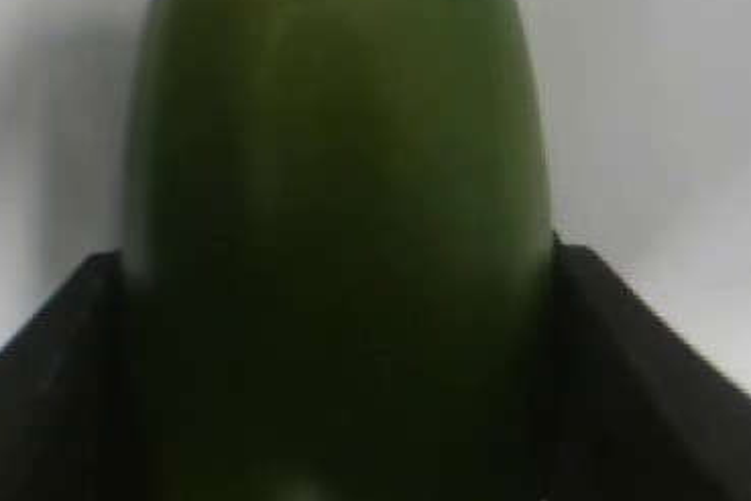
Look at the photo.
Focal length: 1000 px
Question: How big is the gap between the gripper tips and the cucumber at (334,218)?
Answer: 0.034 m

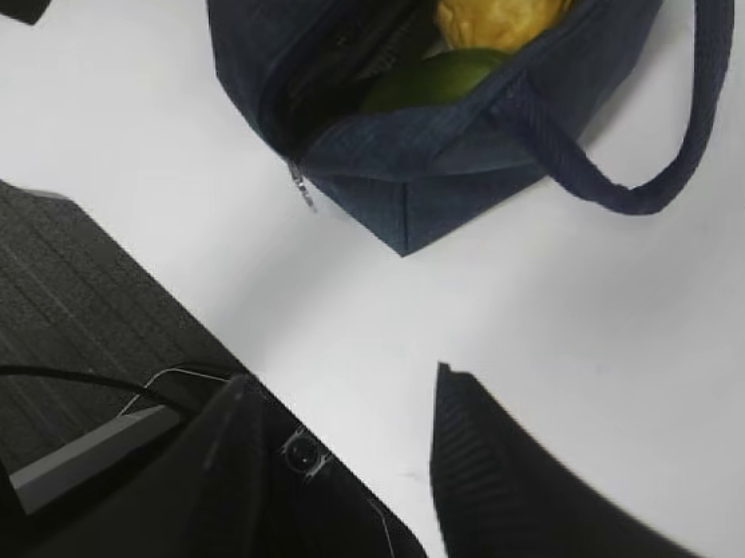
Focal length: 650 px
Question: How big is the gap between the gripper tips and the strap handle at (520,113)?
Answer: 0.157 m

